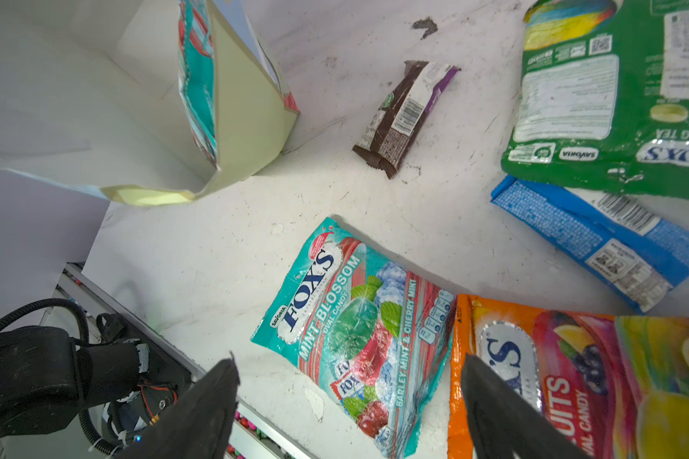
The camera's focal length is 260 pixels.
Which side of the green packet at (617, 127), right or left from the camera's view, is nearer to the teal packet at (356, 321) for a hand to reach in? Left.
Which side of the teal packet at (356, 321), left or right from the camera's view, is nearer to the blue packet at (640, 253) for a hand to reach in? Right.
